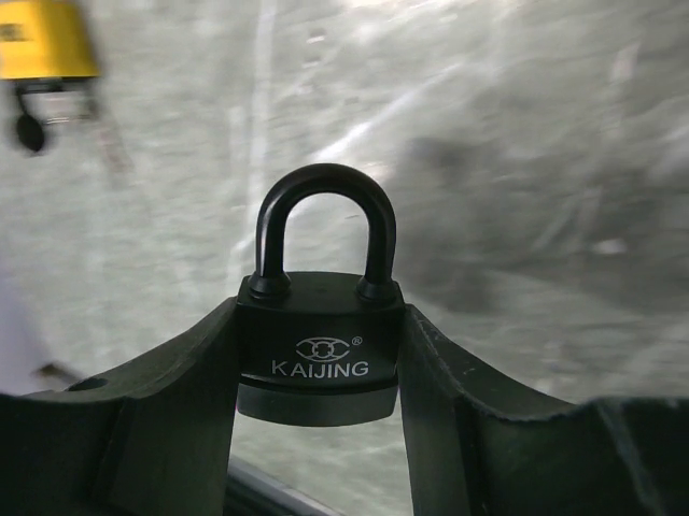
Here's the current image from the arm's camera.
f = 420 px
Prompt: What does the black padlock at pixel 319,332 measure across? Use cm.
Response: 5.1 centimetres

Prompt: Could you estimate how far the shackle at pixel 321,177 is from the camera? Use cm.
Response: 11.6 centimetres

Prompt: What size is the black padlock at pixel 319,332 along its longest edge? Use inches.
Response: 3.1 inches

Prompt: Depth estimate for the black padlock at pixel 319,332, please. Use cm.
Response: 12.2 centimetres

